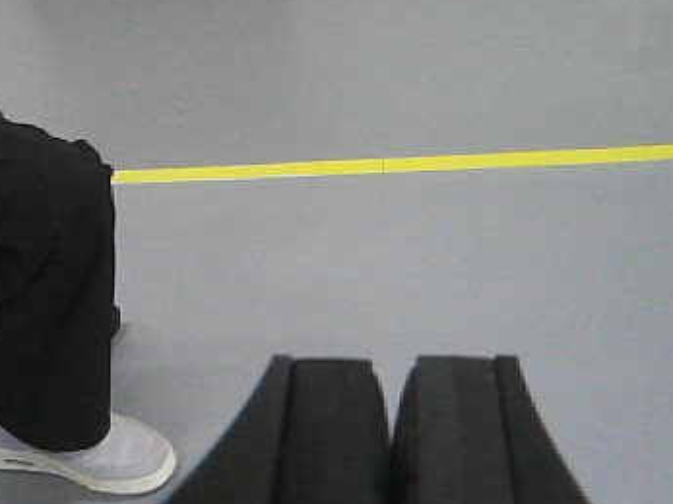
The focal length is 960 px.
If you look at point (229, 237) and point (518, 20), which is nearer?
point (229, 237)

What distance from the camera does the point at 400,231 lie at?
169.8 cm

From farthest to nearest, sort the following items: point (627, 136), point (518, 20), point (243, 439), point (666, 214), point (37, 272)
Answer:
1. point (518, 20)
2. point (627, 136)
3. point (666, 214)
4. point (37, 272)
5. point (243, 439)

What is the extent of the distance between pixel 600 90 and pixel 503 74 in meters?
0.225

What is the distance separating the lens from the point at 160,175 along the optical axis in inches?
75.97

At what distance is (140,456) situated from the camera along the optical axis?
4.190 ft

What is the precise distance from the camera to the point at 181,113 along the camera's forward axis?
2.132m

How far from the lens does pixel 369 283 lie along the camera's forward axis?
5.210ft

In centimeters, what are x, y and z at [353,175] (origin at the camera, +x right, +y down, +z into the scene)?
(3.4, -14.9, 186.4)

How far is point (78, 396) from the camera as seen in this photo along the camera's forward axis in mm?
1156

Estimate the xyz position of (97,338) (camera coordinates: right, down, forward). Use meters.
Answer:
(-0.266, 0.096, 1.110)

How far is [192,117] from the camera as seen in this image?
2119mm

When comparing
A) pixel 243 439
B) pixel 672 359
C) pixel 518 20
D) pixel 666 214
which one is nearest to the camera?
pixel 243 439

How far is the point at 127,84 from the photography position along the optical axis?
2.276m

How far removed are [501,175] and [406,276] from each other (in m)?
0.351

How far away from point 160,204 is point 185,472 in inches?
26.26

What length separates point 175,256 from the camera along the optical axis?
66.88 inches

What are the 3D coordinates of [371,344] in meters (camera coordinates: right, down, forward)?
(0.054, 0.140, 1.472)

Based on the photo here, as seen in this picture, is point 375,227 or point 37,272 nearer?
point 37,272

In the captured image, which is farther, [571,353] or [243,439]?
[571,353]

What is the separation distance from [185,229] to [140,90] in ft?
2.000

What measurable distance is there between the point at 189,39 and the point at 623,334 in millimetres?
1472

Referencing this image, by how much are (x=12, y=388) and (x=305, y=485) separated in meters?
1.124
